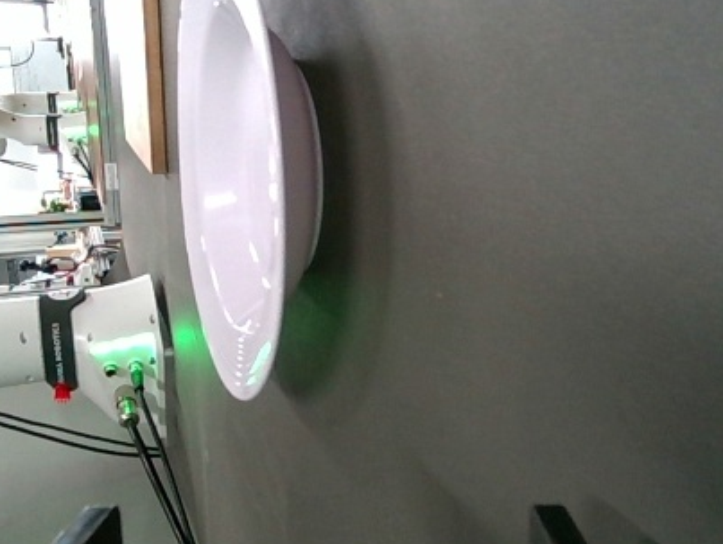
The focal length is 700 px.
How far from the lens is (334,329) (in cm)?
30.0

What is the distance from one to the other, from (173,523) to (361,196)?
0.657m

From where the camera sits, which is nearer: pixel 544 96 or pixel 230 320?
pixel 544 96

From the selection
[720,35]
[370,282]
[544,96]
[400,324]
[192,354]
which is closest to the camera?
[720,35]

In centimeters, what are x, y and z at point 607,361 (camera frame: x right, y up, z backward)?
(5.3, -1.9, -14.9)

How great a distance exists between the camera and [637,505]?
0.471ft

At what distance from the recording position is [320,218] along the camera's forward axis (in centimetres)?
29.9

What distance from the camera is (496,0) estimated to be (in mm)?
175

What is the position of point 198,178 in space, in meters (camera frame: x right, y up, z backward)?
(-0.098, 0.056, -0.417)

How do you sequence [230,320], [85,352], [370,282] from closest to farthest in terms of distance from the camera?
[370,282] < [230,320] < [85,352]

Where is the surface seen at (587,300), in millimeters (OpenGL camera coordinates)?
(50, -6, -154)

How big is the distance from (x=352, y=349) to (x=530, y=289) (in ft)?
0.406

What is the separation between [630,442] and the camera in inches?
5.69

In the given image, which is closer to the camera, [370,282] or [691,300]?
[691,300]

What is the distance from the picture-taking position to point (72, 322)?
84.2 centimetres

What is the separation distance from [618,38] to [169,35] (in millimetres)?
593

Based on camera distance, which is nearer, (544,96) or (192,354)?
(544,96)

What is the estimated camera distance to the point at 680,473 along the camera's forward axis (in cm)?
13.2

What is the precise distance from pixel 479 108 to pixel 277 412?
10.38 inches

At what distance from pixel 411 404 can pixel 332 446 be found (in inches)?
3.56

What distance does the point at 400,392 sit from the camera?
24.4 cm

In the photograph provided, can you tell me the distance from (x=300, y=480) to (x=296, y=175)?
18.0 cm

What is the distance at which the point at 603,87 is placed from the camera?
144 mm
